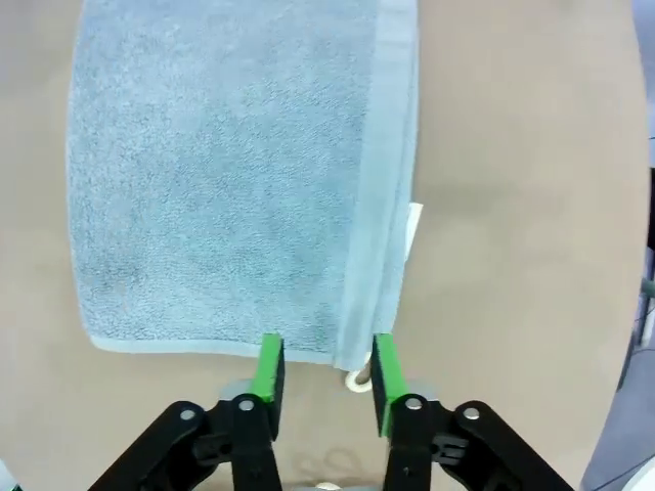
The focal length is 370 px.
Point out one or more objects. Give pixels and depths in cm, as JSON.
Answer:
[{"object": "towel", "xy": [235, 173], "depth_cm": 17.0}]

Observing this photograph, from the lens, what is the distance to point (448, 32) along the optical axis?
157 millimetres

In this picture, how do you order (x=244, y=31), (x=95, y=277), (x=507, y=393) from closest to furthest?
(x=244, y=31) → (x=95, y=277) → (x=507, y=393)

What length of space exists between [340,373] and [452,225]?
4.02 inches

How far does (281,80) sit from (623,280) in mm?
254

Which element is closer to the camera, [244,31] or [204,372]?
[244,31]

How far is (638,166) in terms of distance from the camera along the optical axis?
0.591 feet

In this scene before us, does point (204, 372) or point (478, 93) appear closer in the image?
point (478, 93)

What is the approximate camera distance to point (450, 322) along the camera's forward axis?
0.20 metres

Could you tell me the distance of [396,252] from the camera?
18.5 cm

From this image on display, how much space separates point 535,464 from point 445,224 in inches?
5.15

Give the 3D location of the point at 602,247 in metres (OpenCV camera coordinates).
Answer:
(0.175, -0.003, 0.193)

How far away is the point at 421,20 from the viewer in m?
0.15

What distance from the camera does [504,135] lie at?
172mm

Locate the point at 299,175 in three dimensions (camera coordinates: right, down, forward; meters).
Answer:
(-0.014, -0.036, 0.172)

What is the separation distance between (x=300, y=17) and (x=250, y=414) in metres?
0.17

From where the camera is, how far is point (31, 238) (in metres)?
0.17

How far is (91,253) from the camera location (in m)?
0.18
